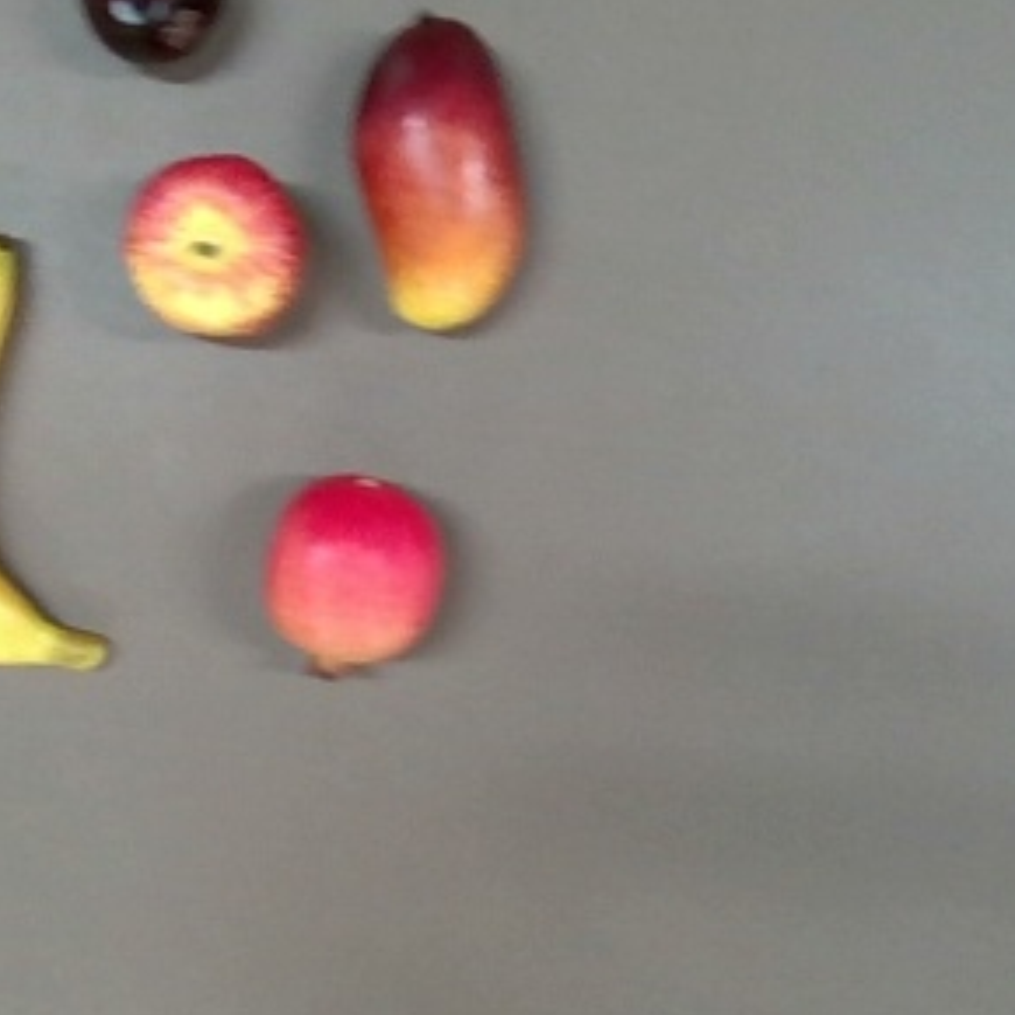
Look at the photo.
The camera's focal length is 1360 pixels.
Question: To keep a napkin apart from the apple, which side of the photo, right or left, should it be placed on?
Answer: Right.

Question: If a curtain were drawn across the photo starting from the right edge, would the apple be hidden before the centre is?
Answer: No.

